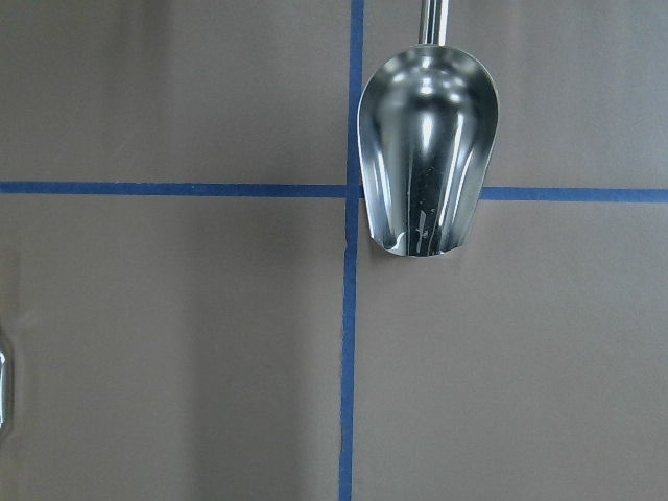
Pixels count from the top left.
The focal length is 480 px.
Query: Does the camera see the surface at (8, 24) at a greater distance than the metal scoop located at (427, 146)?
A: Yes B: No
Result: A
Query: How far is the surface at (557, 165) from me, looking through this camera?
A: 25.7 centimeters B: 36.5 centimeters
Result: B
Query: does the surface at (152, 324) exceed 90 centimeters in distance from the camera
A: No B: Yes
Result: A
Query: What's the camera's distance to the surface at (97, 144)?
A: 38.7 centimeters B: 70.0 centimeters
Result: A
Query: How far is it from the surface at (125, 474) over to the metal scoop located at (427, 146)?
A: 16.9 centimeters B: 34.4 centimeters C: 24.1 centimeters
Result: B
Query: distance camera the surface at (125, 474)
A: 38.3 centimeters B: 17.9 centimeters
Result: A
Query: For this image, determine the depth of the surface at (280, 329).
A: 37.7 centimeters B: 20.5 centimeters C: 11.2 centimeters
Result: A
